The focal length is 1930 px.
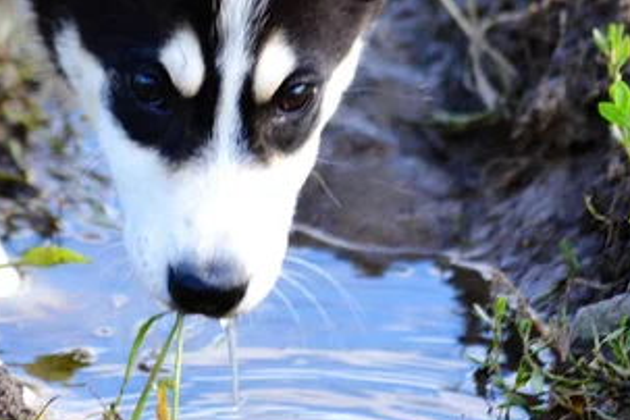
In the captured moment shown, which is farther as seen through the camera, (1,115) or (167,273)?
(1,115)

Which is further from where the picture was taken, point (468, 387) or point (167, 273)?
point (468, 387)

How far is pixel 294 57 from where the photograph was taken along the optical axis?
12.9 feet

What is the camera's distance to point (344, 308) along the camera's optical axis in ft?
16.7

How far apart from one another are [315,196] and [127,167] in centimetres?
181

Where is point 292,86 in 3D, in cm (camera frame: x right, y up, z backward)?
(-5, 26, -397)

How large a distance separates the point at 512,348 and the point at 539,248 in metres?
0.47

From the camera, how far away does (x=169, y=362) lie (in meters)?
4.74

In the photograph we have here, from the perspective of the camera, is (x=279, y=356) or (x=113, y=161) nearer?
(x=113, y=161)

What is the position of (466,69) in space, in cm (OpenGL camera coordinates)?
(47, 43, -595)

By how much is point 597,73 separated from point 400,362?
3.67 ft

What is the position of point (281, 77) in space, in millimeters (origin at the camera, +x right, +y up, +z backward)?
(-67, 268, -3903)

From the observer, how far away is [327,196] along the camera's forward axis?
18.7 ft

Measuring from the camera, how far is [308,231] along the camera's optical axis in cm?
560

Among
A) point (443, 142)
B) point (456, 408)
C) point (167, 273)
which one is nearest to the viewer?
point (167, 273)

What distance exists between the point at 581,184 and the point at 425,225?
1.69ft

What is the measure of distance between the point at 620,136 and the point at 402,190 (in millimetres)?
1647

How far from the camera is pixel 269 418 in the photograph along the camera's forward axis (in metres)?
4.44

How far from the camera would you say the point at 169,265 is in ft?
12.3

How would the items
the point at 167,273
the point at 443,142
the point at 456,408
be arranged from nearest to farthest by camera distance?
the point at 167,273
the point at 456,408
the point at 443,142

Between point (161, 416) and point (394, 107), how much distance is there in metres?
2.48

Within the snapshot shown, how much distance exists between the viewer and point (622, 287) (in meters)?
4.58

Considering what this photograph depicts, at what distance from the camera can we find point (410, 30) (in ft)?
20.8
